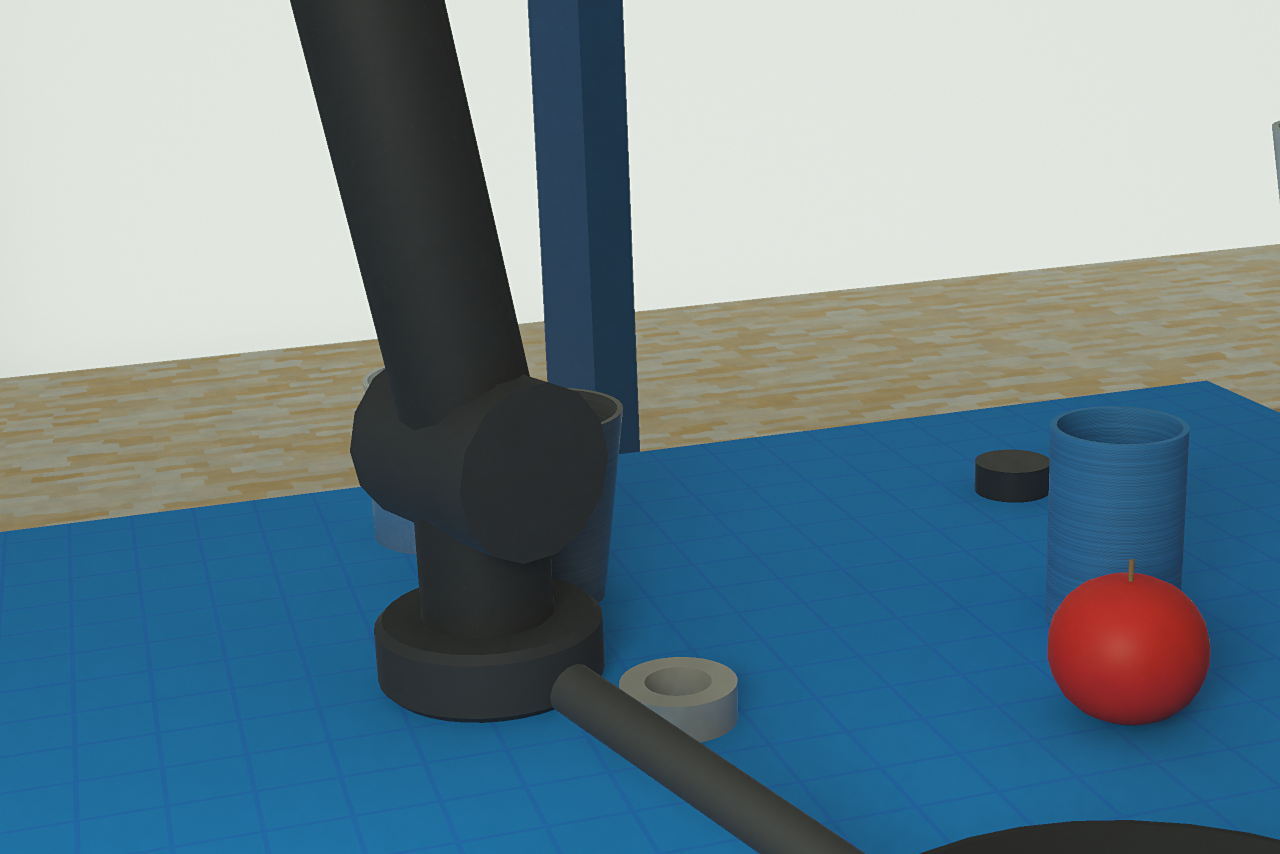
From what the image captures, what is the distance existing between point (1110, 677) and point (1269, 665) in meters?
0.133

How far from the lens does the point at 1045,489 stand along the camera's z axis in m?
1.175

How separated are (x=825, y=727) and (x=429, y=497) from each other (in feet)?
0.700

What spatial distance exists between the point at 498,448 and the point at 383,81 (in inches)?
6.81

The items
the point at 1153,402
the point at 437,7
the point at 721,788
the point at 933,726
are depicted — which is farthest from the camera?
the point at 1153,402

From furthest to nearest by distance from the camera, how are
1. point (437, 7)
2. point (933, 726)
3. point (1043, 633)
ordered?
1. point (1043, 633)
2. point (933, 726)
3. point (437, 7)

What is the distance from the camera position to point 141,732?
0.904 metres

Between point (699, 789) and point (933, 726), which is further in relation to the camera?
point (933, 726)

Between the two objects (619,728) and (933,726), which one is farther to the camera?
(933,726)

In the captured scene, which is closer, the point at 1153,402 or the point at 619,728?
the point at 619,728

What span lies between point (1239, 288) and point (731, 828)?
17.434 feet

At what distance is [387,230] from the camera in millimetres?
837

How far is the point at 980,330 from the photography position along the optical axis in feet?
17.454

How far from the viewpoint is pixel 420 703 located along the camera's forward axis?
903 millimetres

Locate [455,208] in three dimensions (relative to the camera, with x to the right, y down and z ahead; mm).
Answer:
(-82, -97, 839)

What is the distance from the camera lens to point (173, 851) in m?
0.794

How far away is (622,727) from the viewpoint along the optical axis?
29.41 inches

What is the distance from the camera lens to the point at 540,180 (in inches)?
146.55

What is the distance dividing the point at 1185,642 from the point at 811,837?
0.244 meters

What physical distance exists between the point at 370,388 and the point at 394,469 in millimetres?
50

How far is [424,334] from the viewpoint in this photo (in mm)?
857

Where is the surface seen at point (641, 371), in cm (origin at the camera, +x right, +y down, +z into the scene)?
(0.4, -14.8, 503.4)

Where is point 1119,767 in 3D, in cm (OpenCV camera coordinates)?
(21.1, 15.0, 83.5)
